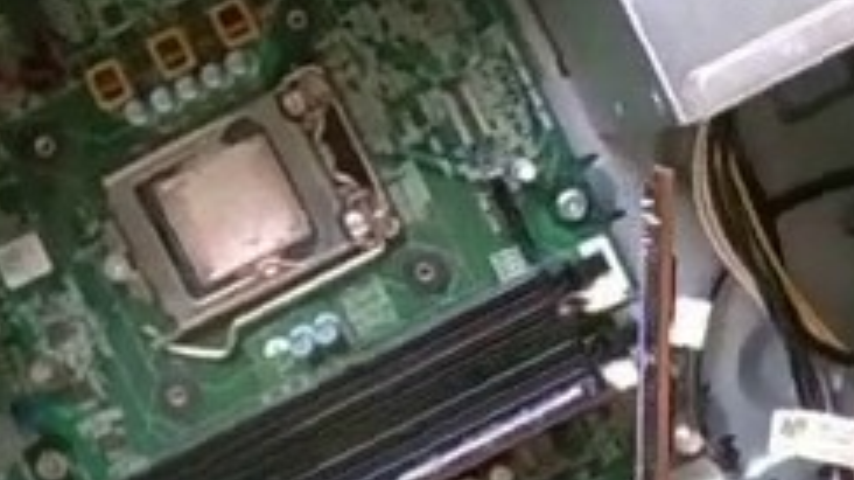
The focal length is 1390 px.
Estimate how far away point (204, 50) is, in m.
0.37
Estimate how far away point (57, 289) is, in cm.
37.0
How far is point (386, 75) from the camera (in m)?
0.37
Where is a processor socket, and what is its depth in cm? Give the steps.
Position in the image: (250, 211)
Edge pixels: (141, 276), (361, 154)
Size in pixels = sqrt((361 - 141)**2 + (276 - 154)**2) = 252 px
Physical size ~ 6.7 cm
Depth = focal length * physical size / size in pixels = 1390 * 6.7 / 252 = 37.0 cm
